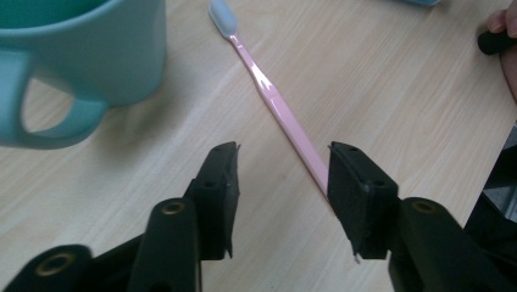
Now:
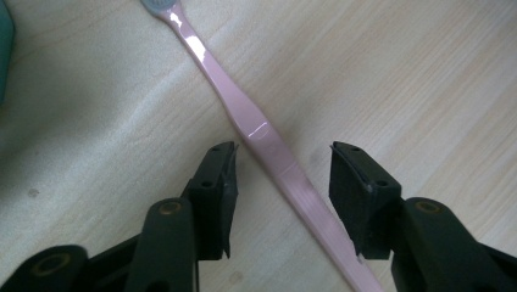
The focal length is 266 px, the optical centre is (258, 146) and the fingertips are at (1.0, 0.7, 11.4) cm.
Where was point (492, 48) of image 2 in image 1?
[408, 42]
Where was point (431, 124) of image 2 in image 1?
[383, 85]
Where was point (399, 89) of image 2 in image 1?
[358, 66]
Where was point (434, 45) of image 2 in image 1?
[373, 42]
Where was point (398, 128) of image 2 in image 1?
[362, 88]
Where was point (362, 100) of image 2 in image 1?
[338, 73]
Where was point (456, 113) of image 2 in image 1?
[397, 78]
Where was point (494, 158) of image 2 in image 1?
[432, 102]
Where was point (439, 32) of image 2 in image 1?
[374, 35]
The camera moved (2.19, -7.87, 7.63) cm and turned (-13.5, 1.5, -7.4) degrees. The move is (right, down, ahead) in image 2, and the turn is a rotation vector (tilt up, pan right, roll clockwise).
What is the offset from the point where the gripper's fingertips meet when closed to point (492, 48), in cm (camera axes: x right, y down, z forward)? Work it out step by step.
Match in image 1: (408, 42)
Lens distortion: small
With the camera's turn undone = (408, 42) rotated by (13.5, -1.5, 7.4) degrees = (434, -13)
Shift in y = -13 - 48 = -61 px
Pixels from centre = -13 - 146 = -159 px
Depth = (focal length × move down - pixels from centre × move ahead) / shift = (266 × (-7.87) - (-159) × 7.63) / (-61) = (-2093.42 - (-1213.17)) / (-61) = -880.25 / (-61) = 14.4 cm
Right of the camera ≈ 12.8 cm
Down from the camera ≈ -5.4 cm
Offset = (right, down, depth) - fingertips = (12.8, -5.4, 14.4) - (1.0, 0.7, 11.4) = (11.8, -6.1, 3.0) cm
Is that point where the fingertips would close? no
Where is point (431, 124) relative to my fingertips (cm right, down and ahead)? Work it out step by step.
Match in image 1: (383, 85)
Lens distortion: small
With the camera's turn undone = (383, 85) rotated by (13.5, -1.5, 7.4) degrees = (396, 33)
Shift in y = 33 - 124 = -91 px
Pixels from centre = 33 - 146 = -113 px
Depth = (focal length × move down - pixels from centre × move ahead) / shift = (266 × (-7.87) - (-113) × 7.63) / (-91) = (-2093.42 - (-862.19)) / (-91) = -1231.23 / (-91) = 13.5 cm
Right of the camera = (x - centre x) × depth / focal length = (431 - 258) × 13.5 / 266 = 8.8 cm
Down from the camera = (y - centre y) × depth / focal length = (124 - 146) × 13.5 / 266 = -1.1 cm
Offset = (right, down, depth) - fingertips = (8.8, -1.1, 13.5) - (1.0, 0.7, 11.4) = (7.8, -1.8, 2.1) cm
Is that point where the fingertips would close? no
